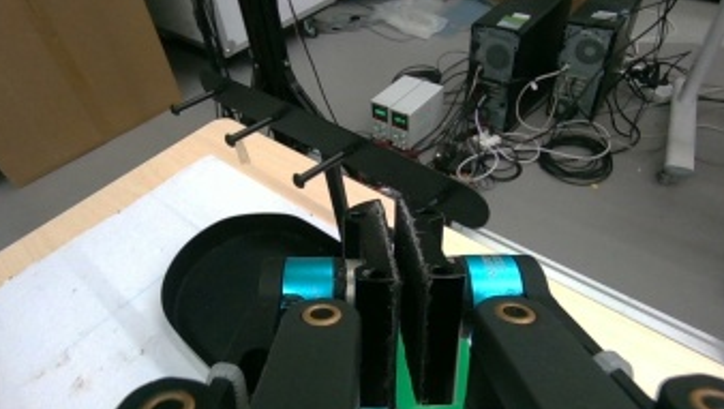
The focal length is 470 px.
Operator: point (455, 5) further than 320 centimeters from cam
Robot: No
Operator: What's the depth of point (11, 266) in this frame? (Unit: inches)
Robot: Around 20.4 inches
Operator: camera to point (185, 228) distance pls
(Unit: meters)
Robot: Around 0.509 meters
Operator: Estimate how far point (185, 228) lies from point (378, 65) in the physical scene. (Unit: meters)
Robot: Around 1.770 meters
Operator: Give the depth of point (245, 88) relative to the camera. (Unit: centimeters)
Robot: Around 32.5 centimeters
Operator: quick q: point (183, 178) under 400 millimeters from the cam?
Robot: No
